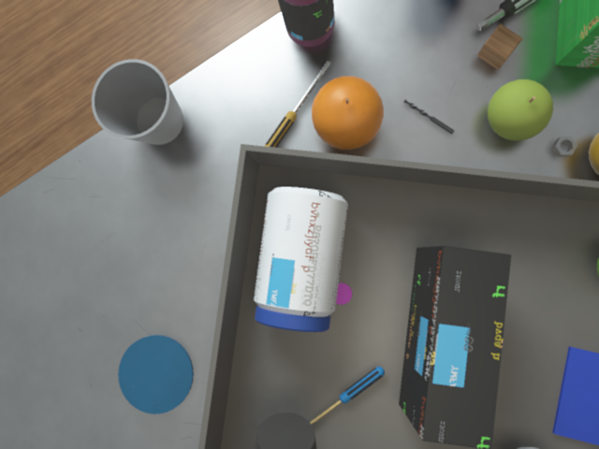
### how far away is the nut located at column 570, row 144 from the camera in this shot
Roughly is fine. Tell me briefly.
Estimated at 0.50 metres.

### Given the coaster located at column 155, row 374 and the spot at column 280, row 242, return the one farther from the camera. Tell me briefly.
The coaster located at column 155, row 374 is the farther one.

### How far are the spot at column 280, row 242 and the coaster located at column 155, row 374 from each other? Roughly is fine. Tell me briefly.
0.22 metres or so.

